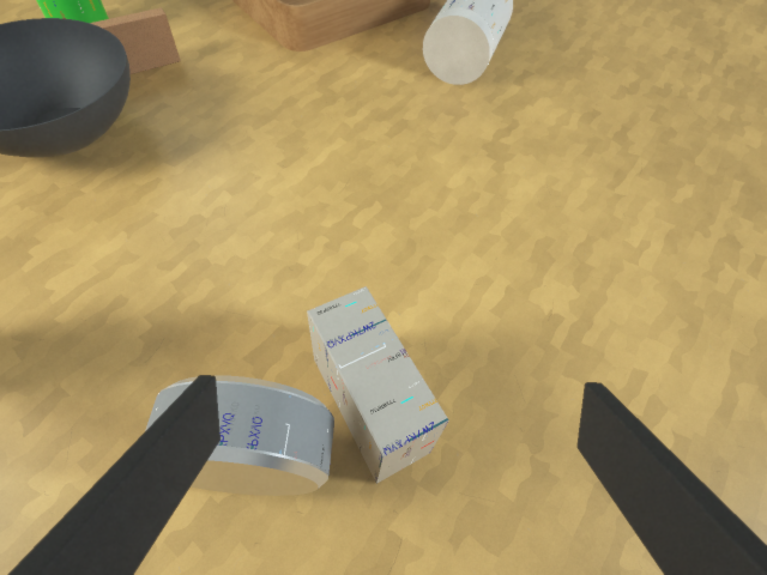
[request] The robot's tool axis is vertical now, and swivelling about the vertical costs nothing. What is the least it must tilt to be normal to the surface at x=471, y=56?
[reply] 90 deg
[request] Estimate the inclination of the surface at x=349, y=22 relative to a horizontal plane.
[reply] 90 deg
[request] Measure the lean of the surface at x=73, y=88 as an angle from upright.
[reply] 50 deg
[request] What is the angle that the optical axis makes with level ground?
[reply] 57 deg
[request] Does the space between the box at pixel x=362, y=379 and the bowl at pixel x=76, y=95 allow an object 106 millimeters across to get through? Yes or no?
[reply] Yes
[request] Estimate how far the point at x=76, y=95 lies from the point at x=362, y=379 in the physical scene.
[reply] 377 millimeters
